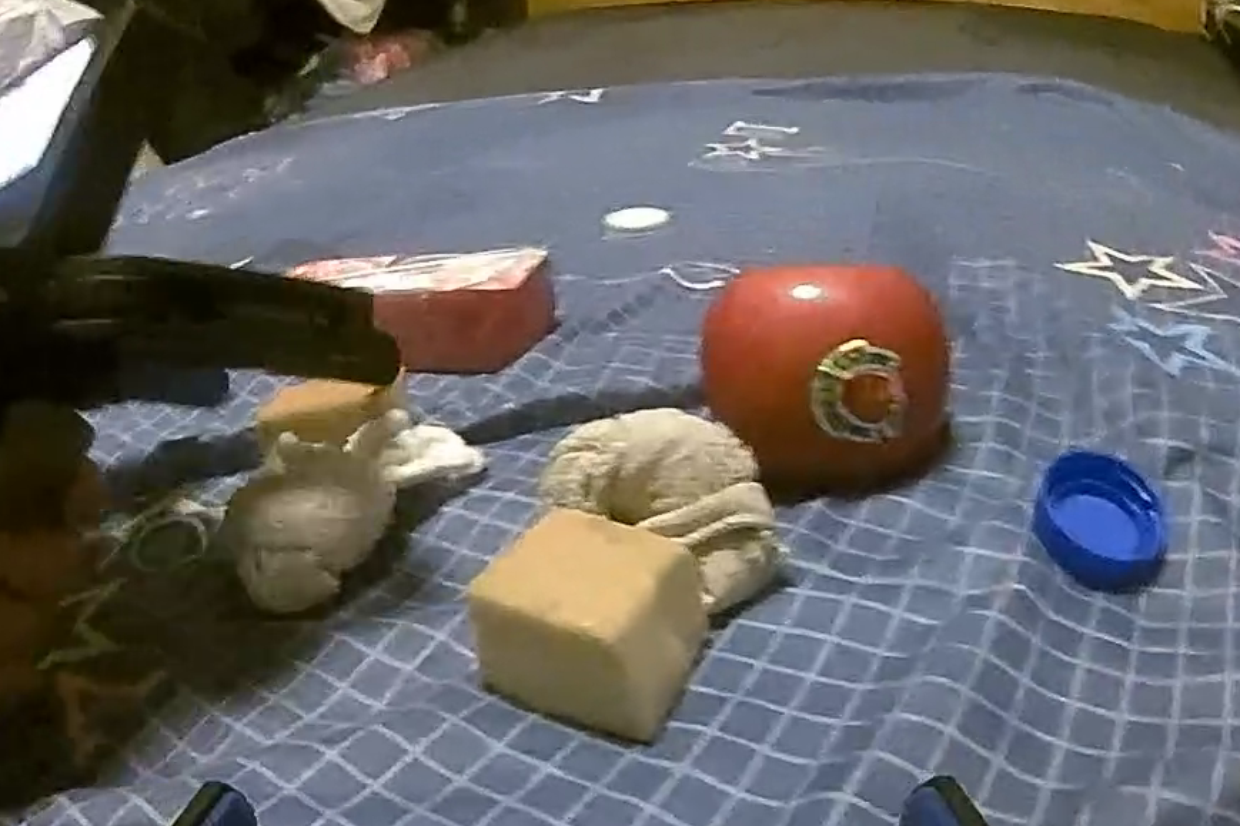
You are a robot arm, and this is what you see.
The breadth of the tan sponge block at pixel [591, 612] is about 5.2 centimeters.
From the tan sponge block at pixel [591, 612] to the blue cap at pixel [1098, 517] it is 14.0 centimeters.
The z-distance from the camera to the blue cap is 20.5 centimeters.
